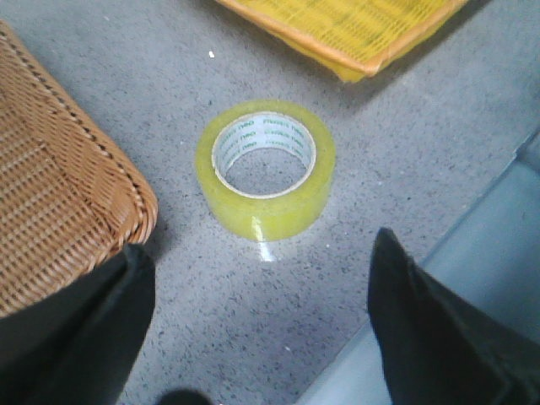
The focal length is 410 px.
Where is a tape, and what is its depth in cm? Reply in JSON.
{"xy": [259, 124], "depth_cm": 35.2}
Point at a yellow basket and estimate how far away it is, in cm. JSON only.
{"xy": [355, 37], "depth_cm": 43.2}
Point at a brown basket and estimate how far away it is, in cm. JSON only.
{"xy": [76, 200], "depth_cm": 34.6}
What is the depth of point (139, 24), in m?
0.477
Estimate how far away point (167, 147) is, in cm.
38.8
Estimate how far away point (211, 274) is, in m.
0.324
